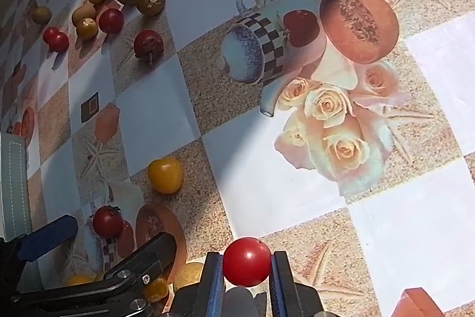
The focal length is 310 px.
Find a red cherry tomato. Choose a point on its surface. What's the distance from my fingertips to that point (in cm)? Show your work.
Where the fingertips would meet: at (246, 269), depth ≈ 12.9 cm
Red cherry tomato: at (247, 257), depth ≈ 11.1 cm
Ahead = object depth - fingertip depth = 11.1 - 12.9 = -1.8 cm
Right of the fingertips ≈ 0.0 cm
Down from the fingertips ≈ -1.0 cm
Distance = √(ahead² + right² + down²) = √((-1.8)² + 0.0² + (-1.0)²) = 2.1 cm
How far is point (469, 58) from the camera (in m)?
0.114
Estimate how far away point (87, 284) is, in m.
0.125
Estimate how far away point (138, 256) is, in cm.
15.4
